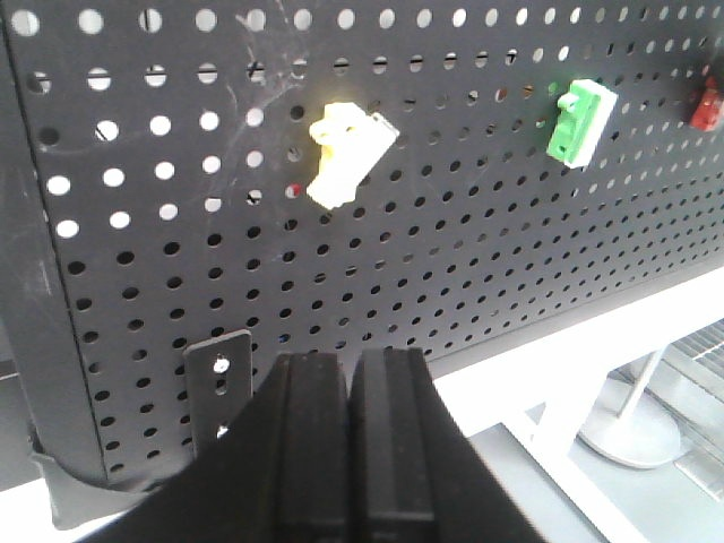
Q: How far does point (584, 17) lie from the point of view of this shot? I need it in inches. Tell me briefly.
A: The camera is separated from point (584, 17) by 10 inches.
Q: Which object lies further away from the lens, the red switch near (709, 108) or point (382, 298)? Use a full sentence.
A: Comparing point (382, 298) and the red switch near (709, 108), the more distant object is the red switch near (709, 108).
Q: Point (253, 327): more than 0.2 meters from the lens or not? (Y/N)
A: Y
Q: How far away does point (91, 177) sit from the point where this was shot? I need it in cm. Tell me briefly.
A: The camera is separated from point (91, 177) by 18 centimeters.
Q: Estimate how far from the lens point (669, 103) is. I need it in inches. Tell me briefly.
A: Along the camera's viewing axis, point (669, 103) is 13 inches out.
